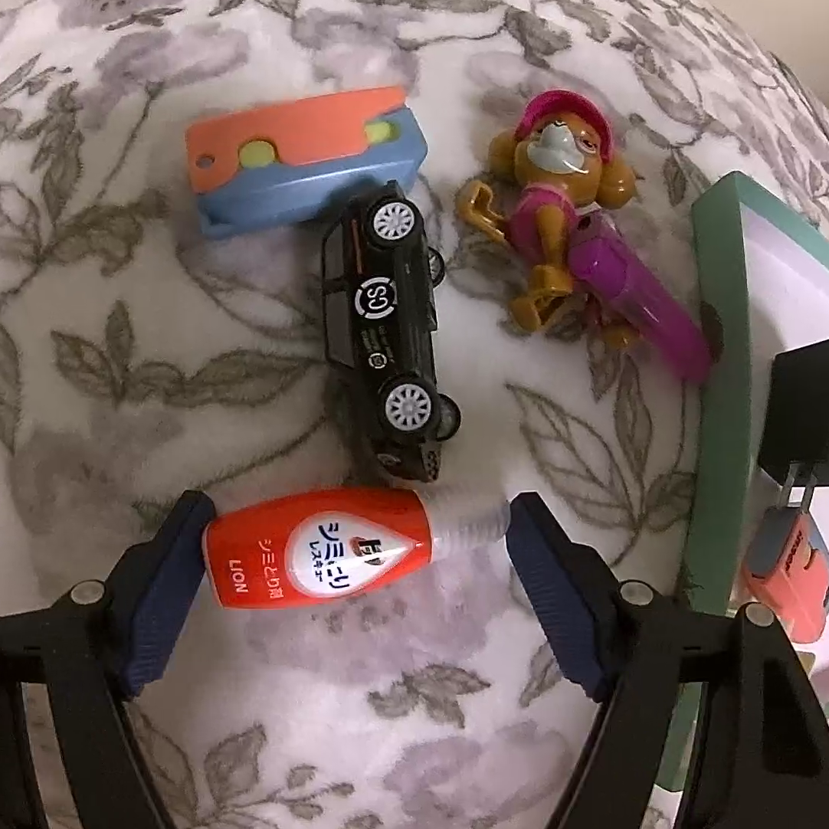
will need to grip the black toy car, how wide is it
Answer: Roughly 1.0 in.
What is the length of the black toy car at its widest or tallest, whichever is longer?
Answer: Roughly 2.7 in.
